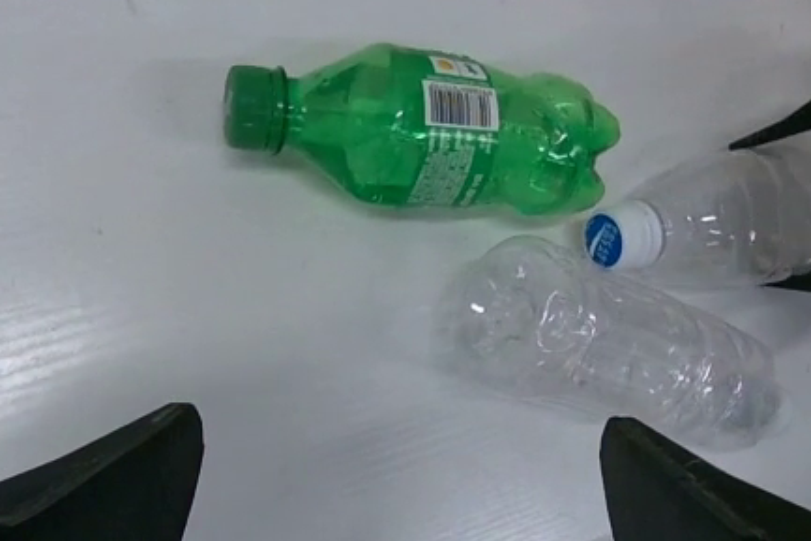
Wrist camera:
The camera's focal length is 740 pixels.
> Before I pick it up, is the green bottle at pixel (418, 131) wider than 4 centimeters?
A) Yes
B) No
A) Yes
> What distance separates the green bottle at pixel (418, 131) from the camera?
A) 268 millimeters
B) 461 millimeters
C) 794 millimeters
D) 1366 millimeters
A) 268 millimeters
